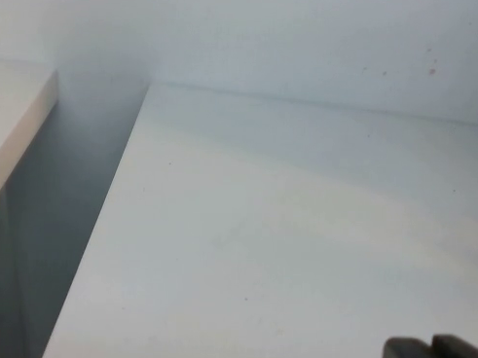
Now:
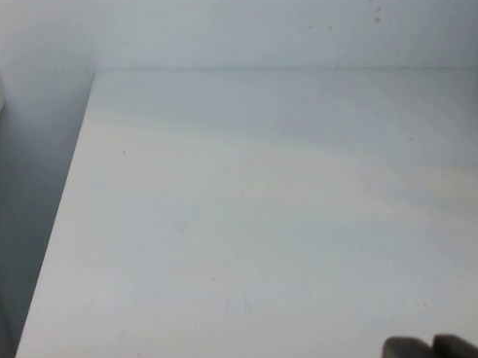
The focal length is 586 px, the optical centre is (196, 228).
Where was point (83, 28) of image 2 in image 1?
[145, 41]
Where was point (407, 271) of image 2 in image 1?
[440, 321]
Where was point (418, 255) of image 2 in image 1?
[452, 306]
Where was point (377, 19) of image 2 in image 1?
[433, 71]
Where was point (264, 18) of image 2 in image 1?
[322, 55]
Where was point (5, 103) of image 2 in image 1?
[57, 102]
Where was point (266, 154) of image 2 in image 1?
[309, 185]
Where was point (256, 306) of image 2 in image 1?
[286, 333]
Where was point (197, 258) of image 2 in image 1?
[232, 277]
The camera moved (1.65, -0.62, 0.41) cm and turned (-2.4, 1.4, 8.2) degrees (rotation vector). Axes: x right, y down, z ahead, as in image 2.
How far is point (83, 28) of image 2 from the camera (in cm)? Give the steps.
Match in image 1: (145, 41)
Lens distortion: small
With the camera's turn undone = (145, 41) rotated by (2.4, -1.4, -8.2) degrees = (101, 23)
Parallax in x = 101 - 83 = 18 px
Pixels from centre = 101 - 196 = -95 px
Depth = (focal length * move right - pixels from centre * move ahead) / parallax = (586 * 1.65 - (-95) * 0.41) / 18 = (966.9 - (-38.95)) / 18 = 1005.85 / 18 = 55.9 cm
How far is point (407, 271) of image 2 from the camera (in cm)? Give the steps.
Match in image 1: (440, 321)
Lens distortion: small
With the camera's turn undone = (440, 321) rotated by (2.4, -1.4, -8.2) degrees = (431, 261)
Parallax in x = 431 - 407 = 24 px
Pixels from centre = 431 - 196 = 235 px
Depth = (focal length * move right - pixels from centre * move ahead) / parallax = (586 * 1.65 - 235 * 0.41) / 24 = (966.9 - 96.35) / 24 = 870.55 / 24 = 36.3 cm
